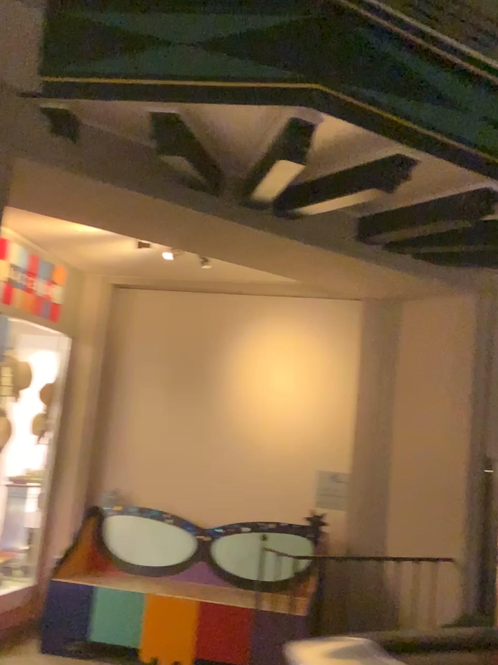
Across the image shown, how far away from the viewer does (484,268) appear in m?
4.70

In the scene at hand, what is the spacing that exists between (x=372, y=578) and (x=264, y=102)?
2834 millimetres

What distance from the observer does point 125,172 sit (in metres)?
3.63

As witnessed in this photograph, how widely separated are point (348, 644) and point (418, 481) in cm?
349

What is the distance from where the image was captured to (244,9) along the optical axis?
10.6 ft

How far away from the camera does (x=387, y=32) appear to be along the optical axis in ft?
11.1

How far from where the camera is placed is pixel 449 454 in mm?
4932

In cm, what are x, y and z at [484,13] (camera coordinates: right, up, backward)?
(121, 164, -416)

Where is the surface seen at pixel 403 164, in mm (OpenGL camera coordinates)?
(678, 738, -3591)

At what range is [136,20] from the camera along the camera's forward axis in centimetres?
331

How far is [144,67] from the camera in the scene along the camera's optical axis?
128 inches

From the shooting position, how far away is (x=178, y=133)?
3.62 meters

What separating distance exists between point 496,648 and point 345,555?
11.1 feet

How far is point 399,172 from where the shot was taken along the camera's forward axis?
3.65 meters

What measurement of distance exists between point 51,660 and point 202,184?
9.45ft

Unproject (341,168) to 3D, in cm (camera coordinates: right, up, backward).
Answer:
(41, 72, -359)
